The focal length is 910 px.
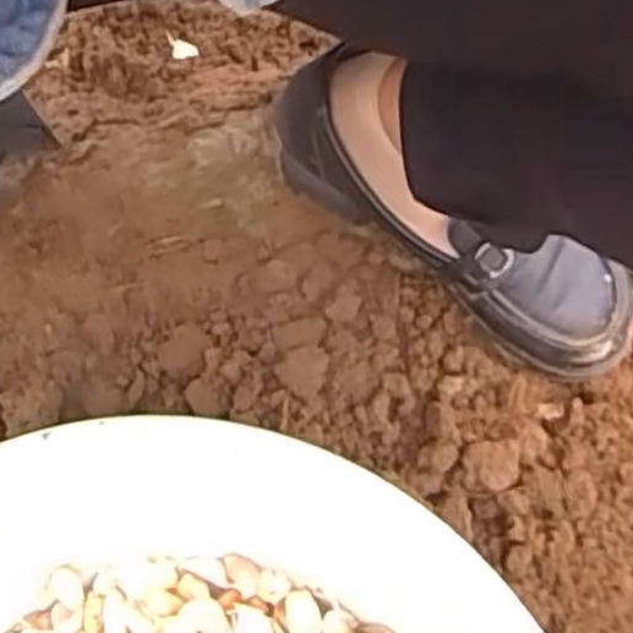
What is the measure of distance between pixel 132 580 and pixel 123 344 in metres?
0.160

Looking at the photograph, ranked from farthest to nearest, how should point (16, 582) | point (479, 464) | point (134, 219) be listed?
point (134, 219) → point (479, 464) → point (16, 582)

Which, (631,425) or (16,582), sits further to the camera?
(631,425)

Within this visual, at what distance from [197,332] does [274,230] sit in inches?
3.28

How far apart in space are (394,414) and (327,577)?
0.437ft

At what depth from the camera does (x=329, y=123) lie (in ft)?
1.683

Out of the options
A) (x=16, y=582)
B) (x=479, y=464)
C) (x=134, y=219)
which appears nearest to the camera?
(x=16, y=582)

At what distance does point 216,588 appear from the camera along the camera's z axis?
1.473ft

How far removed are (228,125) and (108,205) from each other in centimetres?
9.9

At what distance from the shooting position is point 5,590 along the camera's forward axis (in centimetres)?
43.2

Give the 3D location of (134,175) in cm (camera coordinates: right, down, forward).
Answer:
(-11.9, -9.2, 60.0)

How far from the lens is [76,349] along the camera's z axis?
0.552 m

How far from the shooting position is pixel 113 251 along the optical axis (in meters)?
0.572

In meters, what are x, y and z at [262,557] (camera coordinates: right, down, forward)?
(-0.026, 0.118, 0.441)

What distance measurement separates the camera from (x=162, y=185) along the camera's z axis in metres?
0.597

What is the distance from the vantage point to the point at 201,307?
0.563m

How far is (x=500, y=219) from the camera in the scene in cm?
41.5

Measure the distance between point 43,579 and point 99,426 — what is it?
117 millimetres

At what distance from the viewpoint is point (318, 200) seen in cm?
57.1

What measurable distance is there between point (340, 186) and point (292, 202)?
0.065 meters

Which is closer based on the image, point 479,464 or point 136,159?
point 479,464

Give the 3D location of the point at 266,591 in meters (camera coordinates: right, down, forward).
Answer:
(-0.025, 0.136, 0.443)

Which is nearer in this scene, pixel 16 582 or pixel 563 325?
pixel 16 582
